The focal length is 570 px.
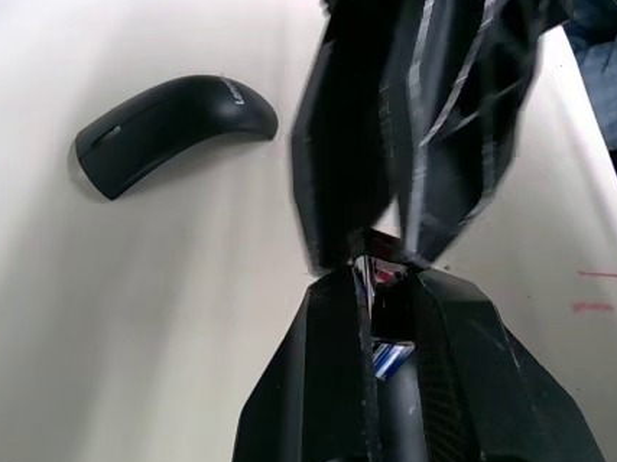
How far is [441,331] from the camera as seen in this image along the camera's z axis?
0.240ft

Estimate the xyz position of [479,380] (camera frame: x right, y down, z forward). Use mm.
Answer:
(20, 17, 65)

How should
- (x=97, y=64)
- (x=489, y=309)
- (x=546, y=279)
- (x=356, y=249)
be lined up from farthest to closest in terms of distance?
(x=97, y=64)
(x=546, y=279)
(x=356, y=249)
(x=489, y=309)

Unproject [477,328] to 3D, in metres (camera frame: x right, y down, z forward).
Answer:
(0.022, 0.013, 0.073)

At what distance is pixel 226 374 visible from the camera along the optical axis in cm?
23.9

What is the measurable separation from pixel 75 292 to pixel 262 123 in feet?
0.44

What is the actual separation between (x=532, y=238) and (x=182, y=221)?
0.18 meters

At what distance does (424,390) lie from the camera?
83mm

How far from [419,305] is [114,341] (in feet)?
0.64

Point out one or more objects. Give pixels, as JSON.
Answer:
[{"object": "battery", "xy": [387, 355]}]

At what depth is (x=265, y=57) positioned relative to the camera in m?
0.38

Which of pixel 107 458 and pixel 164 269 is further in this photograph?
pixel 164 269

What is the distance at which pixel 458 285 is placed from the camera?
8.5 centimetres

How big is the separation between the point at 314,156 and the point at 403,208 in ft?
0.10

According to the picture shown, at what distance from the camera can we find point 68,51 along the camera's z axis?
37.9 cm

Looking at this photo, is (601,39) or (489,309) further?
(601,39)

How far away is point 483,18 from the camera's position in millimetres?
91

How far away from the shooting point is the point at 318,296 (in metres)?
0.08
